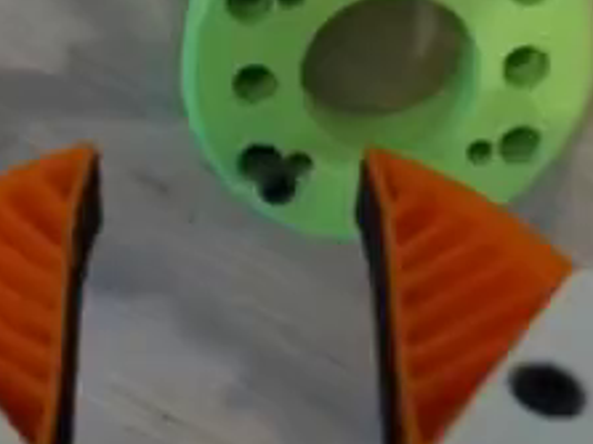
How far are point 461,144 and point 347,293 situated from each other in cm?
6.2

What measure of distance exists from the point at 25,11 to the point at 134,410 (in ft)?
0.402

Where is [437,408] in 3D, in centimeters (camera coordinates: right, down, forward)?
(1.7, 2.2, 12.3)

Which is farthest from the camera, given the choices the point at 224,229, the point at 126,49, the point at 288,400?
the point at 288,400

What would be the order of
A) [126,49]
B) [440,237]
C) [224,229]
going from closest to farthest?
1. [440,237]
2. [126,49]
3. [224,229]

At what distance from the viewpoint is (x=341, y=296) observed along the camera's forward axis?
26.3cm

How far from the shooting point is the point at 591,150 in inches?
9.57

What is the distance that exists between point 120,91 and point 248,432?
0.113 meters

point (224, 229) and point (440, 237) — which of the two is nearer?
point (440, 237)

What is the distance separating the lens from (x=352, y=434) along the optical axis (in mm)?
290

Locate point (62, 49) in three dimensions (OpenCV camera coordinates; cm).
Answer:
(-5.4, -4.0, 21.9)

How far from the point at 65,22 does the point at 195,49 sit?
0.037 metres

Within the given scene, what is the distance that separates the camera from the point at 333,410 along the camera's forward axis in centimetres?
28.5

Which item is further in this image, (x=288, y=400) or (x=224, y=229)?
(x=288, y=400)

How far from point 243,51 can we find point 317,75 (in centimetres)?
2.7

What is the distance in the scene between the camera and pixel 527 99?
0.694 ft

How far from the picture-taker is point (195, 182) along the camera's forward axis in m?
0.241

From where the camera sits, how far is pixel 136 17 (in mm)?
216

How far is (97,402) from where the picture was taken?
0.916ft

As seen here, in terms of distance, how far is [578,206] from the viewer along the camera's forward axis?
0.252m

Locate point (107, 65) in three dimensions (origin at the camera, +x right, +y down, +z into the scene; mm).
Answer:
(-44, -37, 222)
